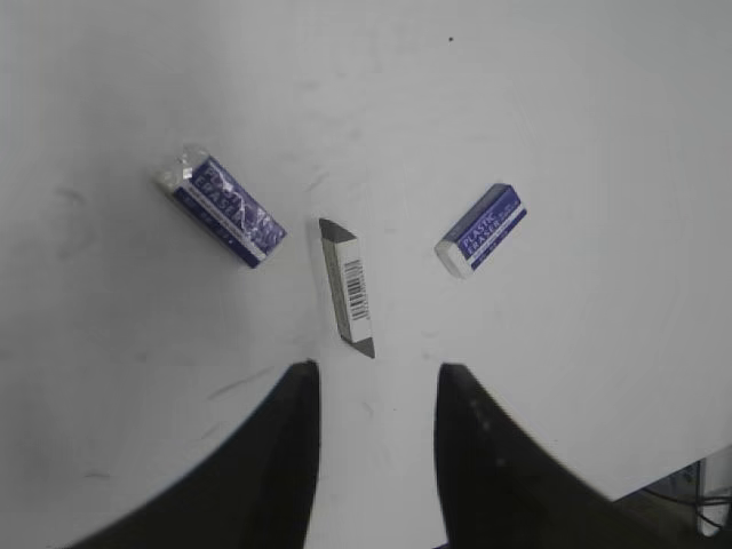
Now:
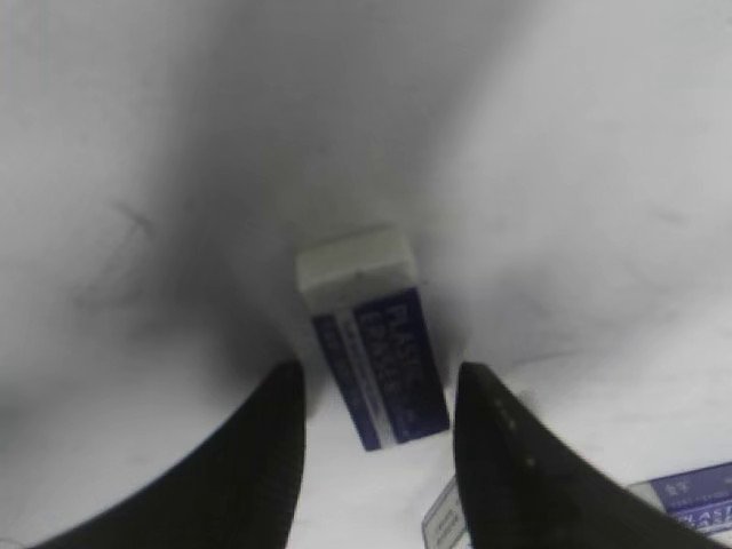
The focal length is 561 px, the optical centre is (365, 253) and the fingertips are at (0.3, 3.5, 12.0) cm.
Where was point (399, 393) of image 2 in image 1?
[243, 220]
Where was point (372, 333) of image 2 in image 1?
[206, 189]
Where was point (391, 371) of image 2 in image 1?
[229, 207]
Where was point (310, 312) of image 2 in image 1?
[170, 191]
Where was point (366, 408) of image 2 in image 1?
[235, 238]
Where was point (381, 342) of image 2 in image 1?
[214, 192]
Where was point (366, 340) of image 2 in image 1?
[206, 194]
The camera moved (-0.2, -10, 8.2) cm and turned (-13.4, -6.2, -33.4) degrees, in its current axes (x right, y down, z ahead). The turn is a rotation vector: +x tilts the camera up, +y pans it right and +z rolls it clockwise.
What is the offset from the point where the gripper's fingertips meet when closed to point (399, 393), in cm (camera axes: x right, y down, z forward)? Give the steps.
In image 1: (243, 220)
Lens distortion: small
Without the rotation = (243, 220) rotated by (13.4, 6.2, 33.4) degrees = (375, 45)
Disparity in y = 45 − 393 = -348 px
Pixels from centre = 45 − 253 = -208 px
Depth = (focal length × move down − pixels from centre × move ahead) / disparity = (561 × (-10) − (-208) × 8.2) / (-348) = (-5610 − (-1705.6)) / (-348) = -3904.4 / (-348) = 11.2 cm
Right of the camera = (x − centre x) × depth / focal length = (399 − 365) × 11.2 / 561 = 0.7 cm
Down from the camera = (y − centre y) × depth / focal length = (393 − 253) × 11.2 / 561 = 2.8 cm
From the fingertips = (right, down, depth) − fingertips = (0.7, 2.8, 11.2) − (0.3, 3.5, 12.0) = (0.4, -0.7, -0.8) cm
Between the fingers? yes
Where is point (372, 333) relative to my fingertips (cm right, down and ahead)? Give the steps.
In image 1: (206, 189)
Lens distortion: small
Without the rotation = (206, 189) rotated by (13.4, 6.2, 33.4) degrees = (360, -6)
Disparity in y = -6 − 333 = -339 px
Pixels from centre = -6 − 253 = -259 px
Depth = (focal length × move down − pixels from centre × move ahead) / disparity = (561 × (-10) − (-259) × 8.2) / (-339) = (-5610 − (-2123.8)) / (-339) = -3486.2 / (-339) = 10.3 cm
Right of the camera = (x − centre x) × depth / focal length = (372 − 365) × 10.3 / 561 = 0.1 cm
Down from the camera = (y − centre y) × depth / focal length = (333 − 253) × 10.3 / 561 = 1.5 cm
From the fingertips = (right, down, depth) − fingertips = (0.1, 1.5, 10.3) − (0.3, 3.5, 12.0) = (-0.2, -2.0, -1.7) cm
Between the fingers? no
